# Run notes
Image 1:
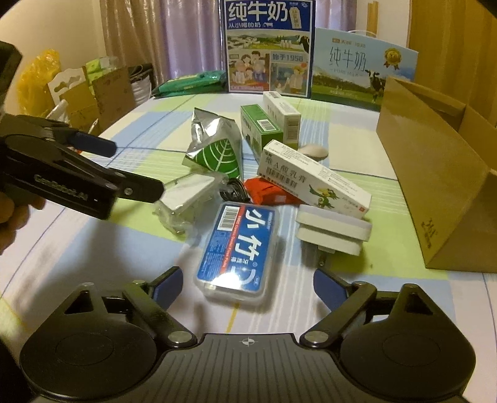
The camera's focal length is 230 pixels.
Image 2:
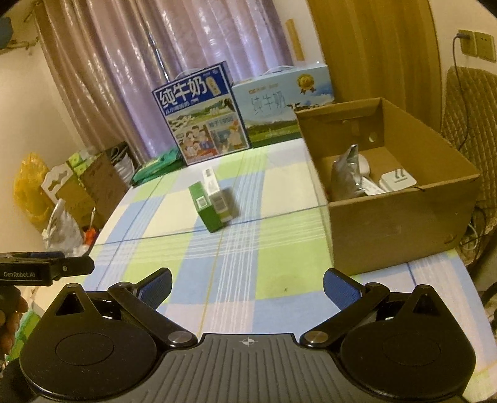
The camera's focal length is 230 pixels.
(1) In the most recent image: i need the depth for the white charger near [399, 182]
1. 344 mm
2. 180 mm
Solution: 1
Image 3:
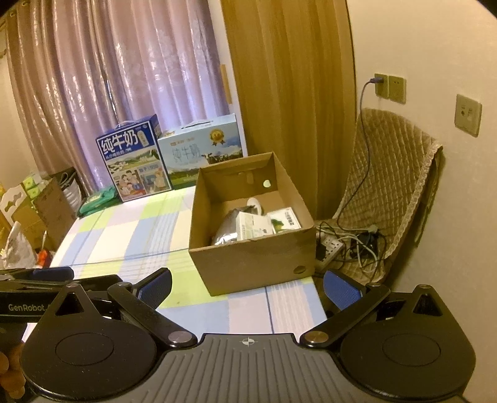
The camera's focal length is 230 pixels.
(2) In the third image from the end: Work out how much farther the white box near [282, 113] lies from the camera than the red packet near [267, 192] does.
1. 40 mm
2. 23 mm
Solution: 1
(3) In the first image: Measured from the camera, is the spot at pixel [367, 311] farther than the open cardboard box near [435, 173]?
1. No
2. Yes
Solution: 1
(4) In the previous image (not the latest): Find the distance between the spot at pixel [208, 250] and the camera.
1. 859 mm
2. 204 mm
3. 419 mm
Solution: 3
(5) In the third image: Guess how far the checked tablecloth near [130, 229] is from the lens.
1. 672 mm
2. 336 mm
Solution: 1
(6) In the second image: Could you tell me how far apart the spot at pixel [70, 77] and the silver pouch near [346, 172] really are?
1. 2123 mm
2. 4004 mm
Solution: 1
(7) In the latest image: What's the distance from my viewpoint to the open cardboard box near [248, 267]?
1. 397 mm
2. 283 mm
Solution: 1
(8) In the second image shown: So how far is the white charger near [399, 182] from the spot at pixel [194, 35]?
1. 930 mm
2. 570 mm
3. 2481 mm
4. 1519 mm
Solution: 4
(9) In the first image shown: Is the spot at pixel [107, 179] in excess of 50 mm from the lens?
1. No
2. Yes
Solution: 2
